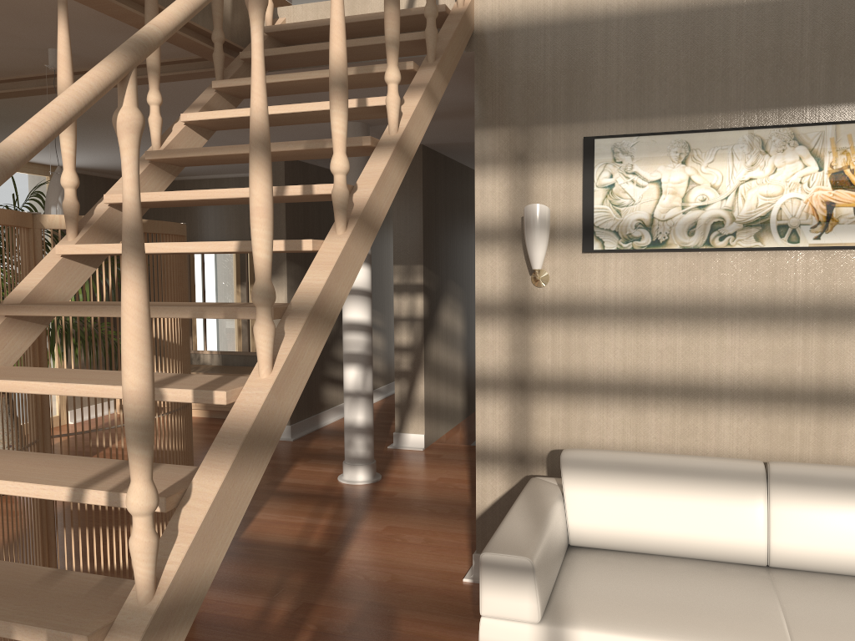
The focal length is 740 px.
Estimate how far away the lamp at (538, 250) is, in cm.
317.6
